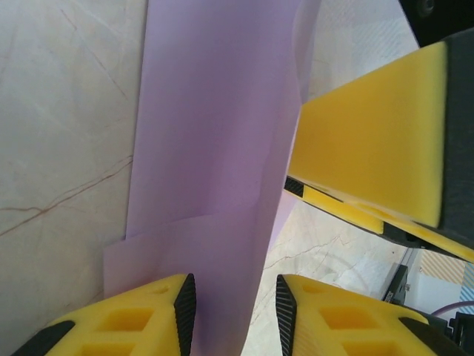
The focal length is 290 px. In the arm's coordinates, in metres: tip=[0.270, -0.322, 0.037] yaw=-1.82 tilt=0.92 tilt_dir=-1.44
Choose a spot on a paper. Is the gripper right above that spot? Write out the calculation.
Paper: at (223, 89)
Spot straight below the gripper: (215, 280)
Error right in the picture ≈ 0.015 m
Error up in the picture ≈ 0.065 m
Picture right, in the arm's axes = (cos(yaw), sin(yaw)) = (cos(-1.82), sin(-1.82)) = (-0.247, -0.969)
Picture up, in the arm's axes = (-sin(yaw), cos(yaw)) = (0.969, -0.247)
Move = error right × picture right + error up × picture up = 0.015 × (-0.247, -0.969) + 0.065 × (0.969, -0.247) = (0.059, -0.031) m
New position = tip + move = (0.270, -0.322) + (0.059, -0.031) = (0.329, -0.353) m
Distance to move = √(0.059² + (-0.031)²) = 0.067 m
Lined up (within 0.02 m)? 0.067 ≥ 0.02, so no
